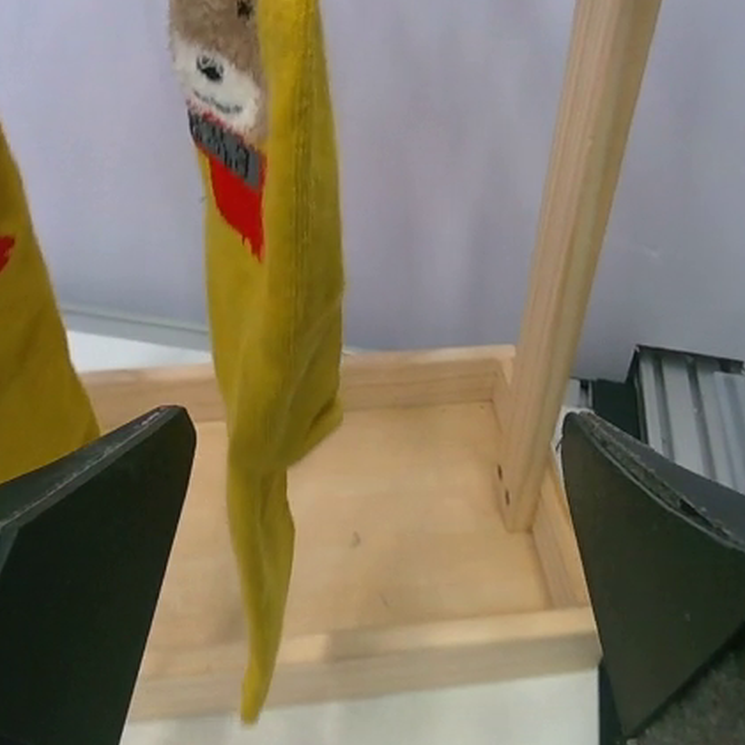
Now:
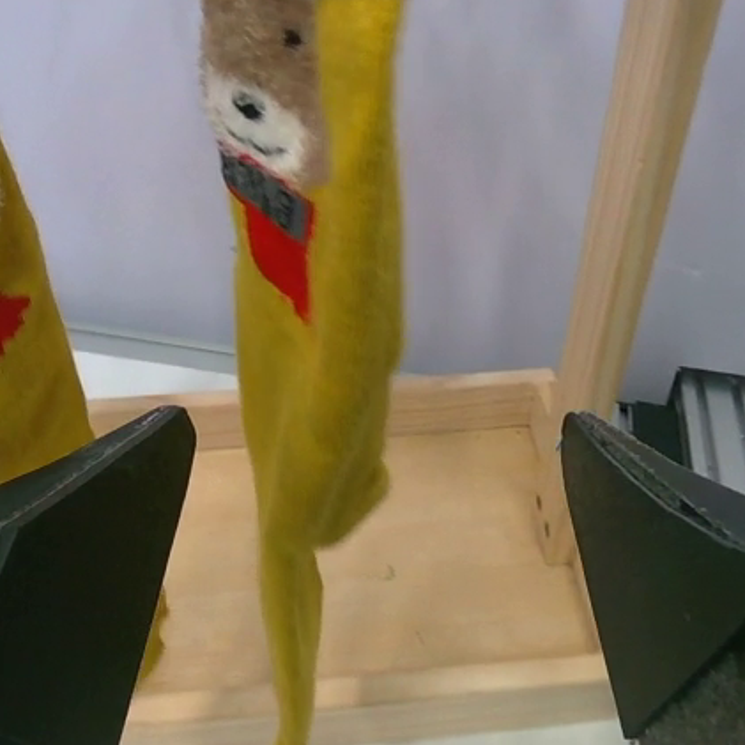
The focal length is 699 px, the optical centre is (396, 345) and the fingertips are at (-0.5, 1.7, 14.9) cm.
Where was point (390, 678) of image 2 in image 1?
[355, 636]
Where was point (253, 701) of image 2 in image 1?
[221, 658]
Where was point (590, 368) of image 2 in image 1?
[545, 343]
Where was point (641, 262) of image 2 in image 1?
[592, 239]
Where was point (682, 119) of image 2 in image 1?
[628, 98]
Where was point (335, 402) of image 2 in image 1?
[281, 323]
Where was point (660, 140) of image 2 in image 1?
[609, 118]
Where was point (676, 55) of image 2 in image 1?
[622, 36]
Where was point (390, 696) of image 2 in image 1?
[355, 652]
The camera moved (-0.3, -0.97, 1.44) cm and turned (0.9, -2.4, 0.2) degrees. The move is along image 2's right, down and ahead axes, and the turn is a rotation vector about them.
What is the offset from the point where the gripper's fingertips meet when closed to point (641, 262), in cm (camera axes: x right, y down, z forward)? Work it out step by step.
Match in image 1: (592, 239)
Lens distortion: small
Corrected for the turn = (592, 239) rotated by (-0.9, 2.4, -0.2) degrees = (623, 248)
Parallax in x = 623 − 641 = -18 px
Pixels from centre = 623 − 396 = 227 px
Depth = (focal length × move right − pixels from centre × move ahead) ÷ parallax = (699 × (-0.3) − 227 × 1.44) ÷ (-18) = (-209.7 − 326.88) ÷ (-18) = -536.58 ÷ (-18) = 29.8 cm
Right of the camera = (x − centre x) × depth ÷ focal length = (641 − 396) × 29.8 ÷ 699 = 10.4 cm
Down from the camera = (y − centre y) × depth ÷ focal length = (262 − 345) × 29.8 ÷ 699 = -3.5 cm
From the fingertips = (right, down, depth) − fingertips = (10.4, -3.5, 29.8) − (-0.5, 1.7, 14.9) = (10.9, -5.2, 14.9) cm
If I closed now, would that point be between the fingertips? no
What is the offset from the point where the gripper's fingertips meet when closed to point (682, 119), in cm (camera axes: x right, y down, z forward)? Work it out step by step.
Match in image 1: (628, 98)
Lens distortion: small
Corrected for the turn = (628, 98) rotated by (-0.9, 2.4, -0.2) degrees = (659, 106)
Parallax in x = 659 − 682 = -23 px
Pixels from centre = 659 − 396 = 263 px
Depth = (focal length × move right − pixels from centre × move ahead) ÷ parallax = (699 × (-0.3) − 263 × 1.44) ÷ (-23) = (-209.7 − 378.72) ÷ (-23) = -588.42 ÷ (-23) = 25.6 cm
Right of the camera ≈ 10.6 cm
Down from the camera ≈ -8.4 cm
From the fingertips = (right, down, depth) − fingertips = (10.6, -8.4, 25.6) − (-0.5, 1.7, 14.9) = (11.1, -10.1, 10.7) cm
If I closed now, would that point be between the fingertips? no
